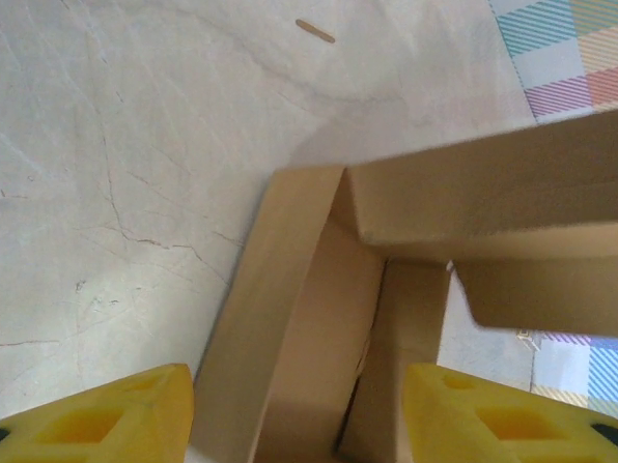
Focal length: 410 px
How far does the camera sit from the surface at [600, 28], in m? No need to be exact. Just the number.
0.60
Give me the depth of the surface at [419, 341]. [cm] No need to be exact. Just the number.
30
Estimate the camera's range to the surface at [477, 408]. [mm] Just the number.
71
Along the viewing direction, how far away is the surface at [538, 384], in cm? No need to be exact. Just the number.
79
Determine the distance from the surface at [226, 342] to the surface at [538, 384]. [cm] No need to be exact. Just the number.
80
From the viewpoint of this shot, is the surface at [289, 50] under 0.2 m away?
no
